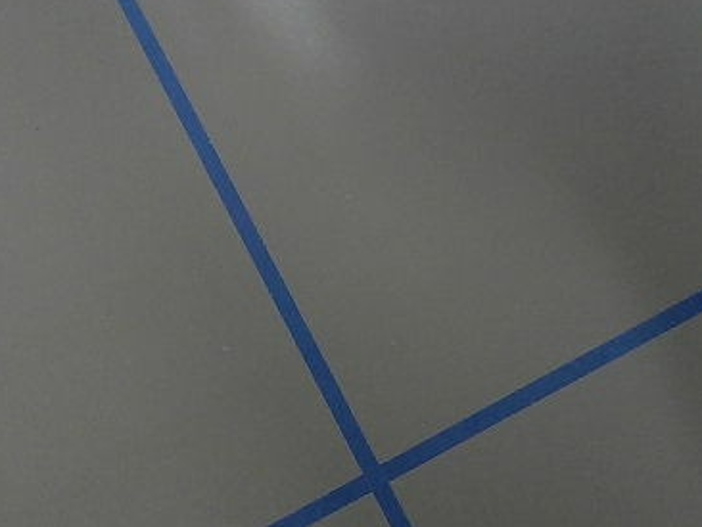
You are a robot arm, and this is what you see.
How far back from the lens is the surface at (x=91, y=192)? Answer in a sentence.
The camera is separated from the surface at (x=91, y=192) by 51.4 centimeters.
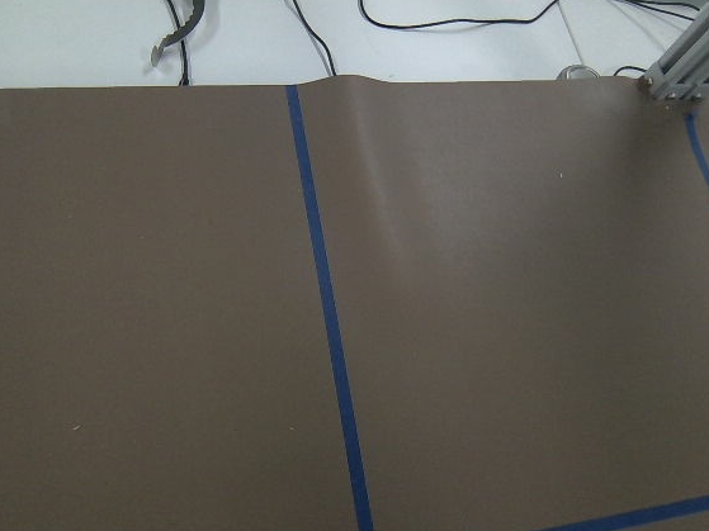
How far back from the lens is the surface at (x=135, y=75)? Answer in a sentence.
The camera is separated from the surface at (x=135, y=75) by 63.2 centimeters.
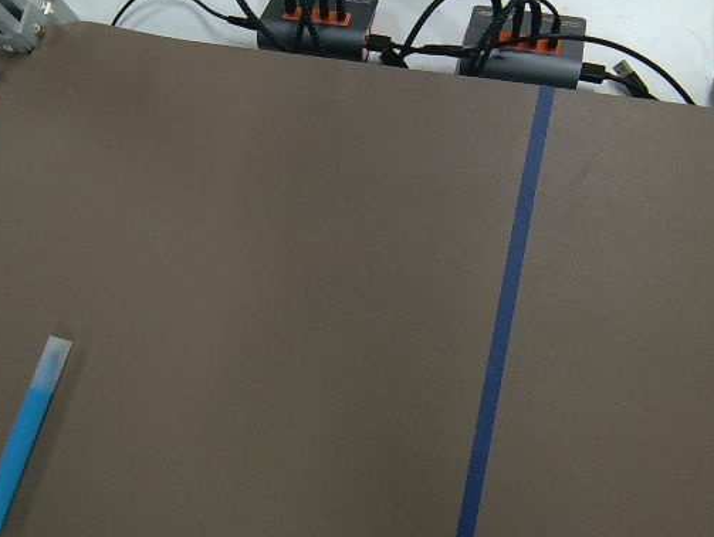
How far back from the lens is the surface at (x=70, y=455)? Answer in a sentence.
The camera is separated from the surface at (x=70, y=455) by 42.2 centimeters.
